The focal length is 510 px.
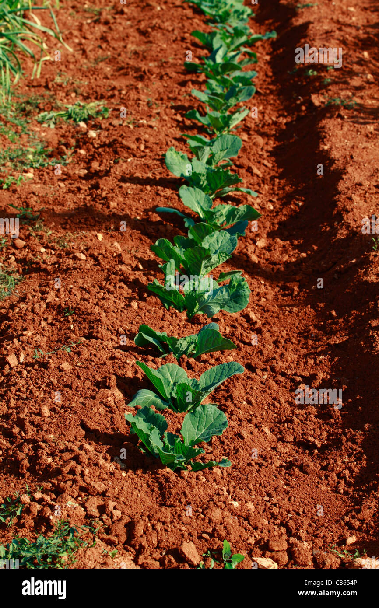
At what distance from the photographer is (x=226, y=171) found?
392 cm

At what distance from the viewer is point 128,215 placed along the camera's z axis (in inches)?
155

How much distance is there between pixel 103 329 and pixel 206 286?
0.71 metres

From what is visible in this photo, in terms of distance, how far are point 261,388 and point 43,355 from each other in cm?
128

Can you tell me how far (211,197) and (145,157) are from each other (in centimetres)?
79

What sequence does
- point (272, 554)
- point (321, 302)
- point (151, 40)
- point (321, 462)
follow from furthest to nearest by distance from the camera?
point (151, 40), point (321, 302), point (321, 462), point (272, 554)

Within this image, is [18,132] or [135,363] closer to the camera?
[135,363]

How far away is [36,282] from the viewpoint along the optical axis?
340 cm

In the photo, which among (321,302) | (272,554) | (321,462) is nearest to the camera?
(272,554)

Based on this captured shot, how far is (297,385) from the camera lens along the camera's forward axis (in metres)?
3.08

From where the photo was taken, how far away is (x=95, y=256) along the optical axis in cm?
355

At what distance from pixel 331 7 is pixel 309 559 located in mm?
7463

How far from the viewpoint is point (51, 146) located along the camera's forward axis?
472cm

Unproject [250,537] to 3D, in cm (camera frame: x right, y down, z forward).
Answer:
(28, 107, 233)

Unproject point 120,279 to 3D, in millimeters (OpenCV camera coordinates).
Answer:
(-463, -163, 3420)

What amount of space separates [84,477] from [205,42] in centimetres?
592

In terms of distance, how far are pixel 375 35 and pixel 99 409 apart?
633 centimetres

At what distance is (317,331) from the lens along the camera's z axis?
3393 millimetres

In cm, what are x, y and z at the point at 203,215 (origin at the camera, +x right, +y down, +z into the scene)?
(10, -65, 374)

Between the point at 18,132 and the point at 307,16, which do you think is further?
the point at 307,16

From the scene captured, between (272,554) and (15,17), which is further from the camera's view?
(15,17)

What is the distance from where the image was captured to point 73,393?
271 centimetres

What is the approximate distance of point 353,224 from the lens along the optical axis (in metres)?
3.87
